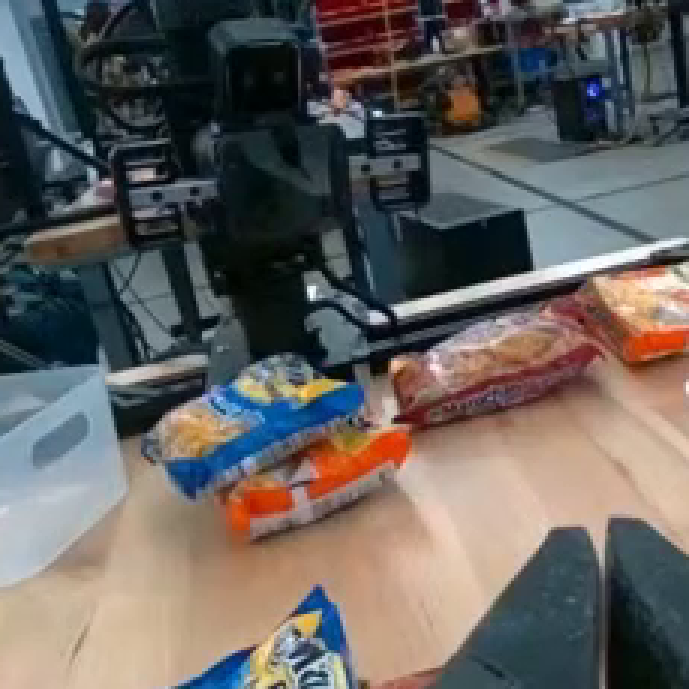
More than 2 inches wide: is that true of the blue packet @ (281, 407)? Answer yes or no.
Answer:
yes
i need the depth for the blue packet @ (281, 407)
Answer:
21.3 inches
